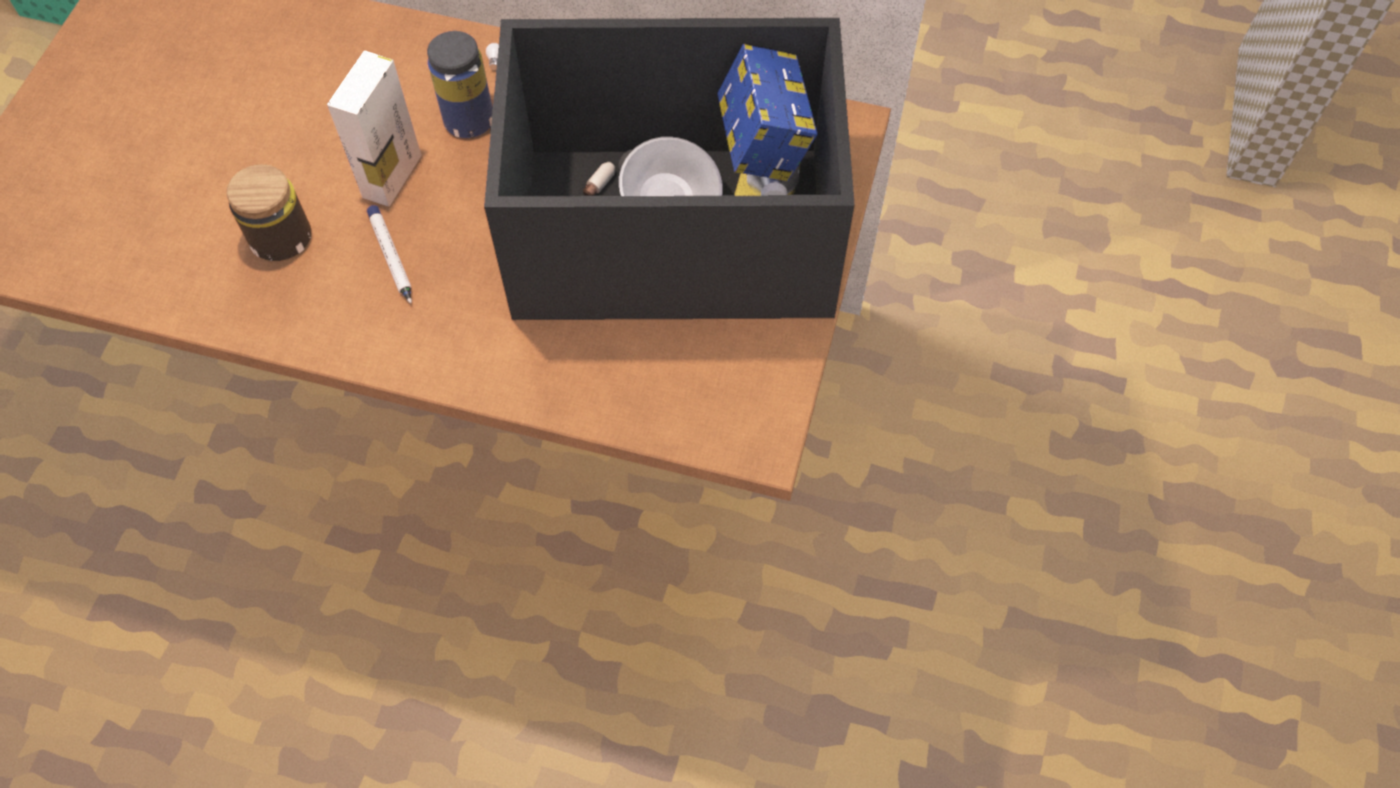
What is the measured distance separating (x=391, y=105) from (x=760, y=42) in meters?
0.437

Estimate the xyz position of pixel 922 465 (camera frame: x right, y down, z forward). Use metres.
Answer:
(0.376, 0.121, 2.172)

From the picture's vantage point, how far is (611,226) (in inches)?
53.04

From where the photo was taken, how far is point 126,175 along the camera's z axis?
1611 millimetres

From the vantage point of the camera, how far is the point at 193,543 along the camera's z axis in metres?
2.105

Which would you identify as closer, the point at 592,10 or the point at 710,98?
the point at 710,98

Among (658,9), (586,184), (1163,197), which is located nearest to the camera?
(586,184)

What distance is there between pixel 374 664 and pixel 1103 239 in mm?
1496

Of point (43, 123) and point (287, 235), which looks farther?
point (43, 123)

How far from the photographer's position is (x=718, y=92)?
1.497m

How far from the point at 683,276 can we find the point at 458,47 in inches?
16.00

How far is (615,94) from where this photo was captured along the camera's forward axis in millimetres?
1531

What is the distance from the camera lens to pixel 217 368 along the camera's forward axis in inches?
89.02

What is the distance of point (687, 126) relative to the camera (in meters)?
1.582

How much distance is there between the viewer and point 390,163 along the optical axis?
155.2 cm

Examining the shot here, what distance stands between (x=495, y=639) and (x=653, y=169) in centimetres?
84.4

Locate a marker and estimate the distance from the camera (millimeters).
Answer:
(389, 251), 1538 millimeters

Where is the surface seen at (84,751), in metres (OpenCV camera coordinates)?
(-0.931, 0.541, 1.944)
